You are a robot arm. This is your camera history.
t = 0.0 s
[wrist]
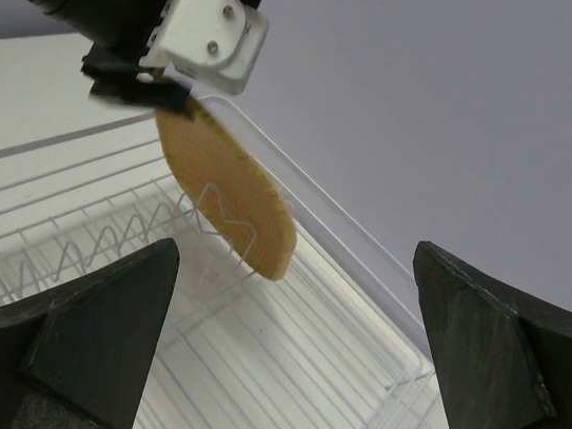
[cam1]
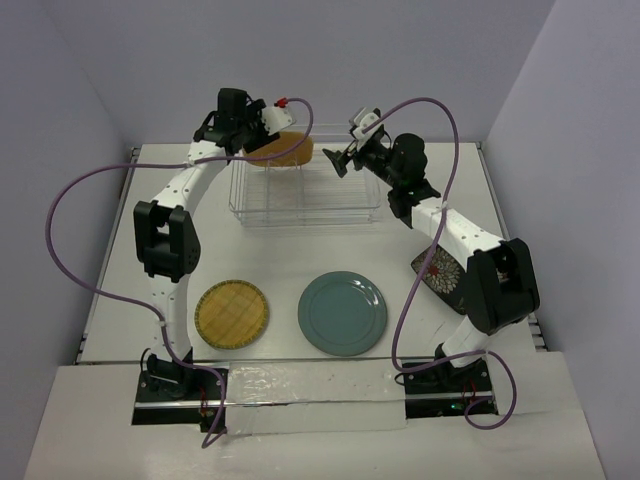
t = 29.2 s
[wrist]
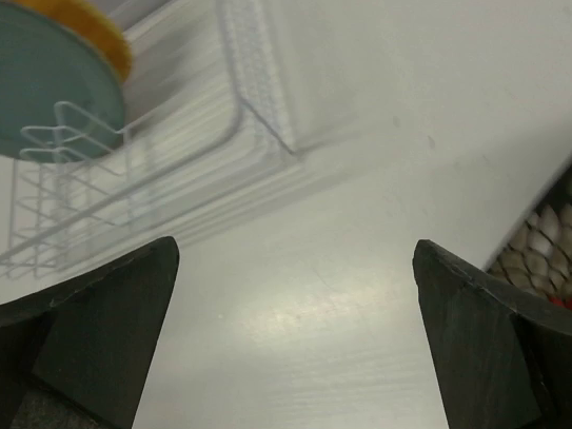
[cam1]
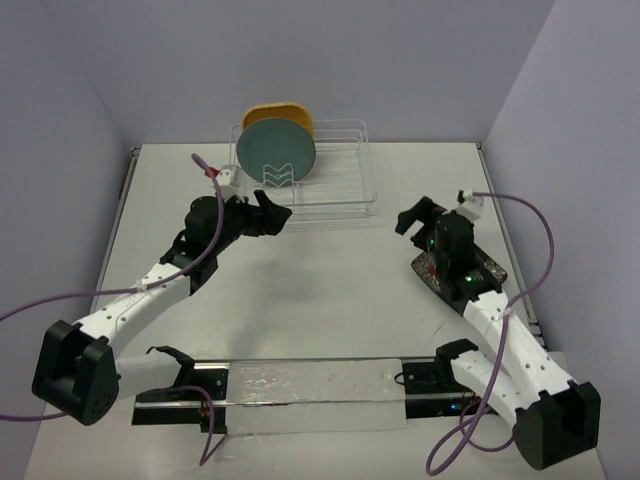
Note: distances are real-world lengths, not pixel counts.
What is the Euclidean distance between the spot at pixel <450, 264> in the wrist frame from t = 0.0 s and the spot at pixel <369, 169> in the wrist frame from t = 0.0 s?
Around 33.2 cm.
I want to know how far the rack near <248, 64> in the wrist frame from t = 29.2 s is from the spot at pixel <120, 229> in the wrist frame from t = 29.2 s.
Looks like 23.6 cm.
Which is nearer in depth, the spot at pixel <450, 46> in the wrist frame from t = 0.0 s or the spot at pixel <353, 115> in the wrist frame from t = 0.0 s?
It looks like the spot at pixel <450, 46> in the wrist frame from t = 0.0 s is nearer.
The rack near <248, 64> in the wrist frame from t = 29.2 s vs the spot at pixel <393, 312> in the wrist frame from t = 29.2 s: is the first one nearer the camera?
No
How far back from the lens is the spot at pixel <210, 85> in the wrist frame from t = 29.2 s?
Maybe 46.1 cm.
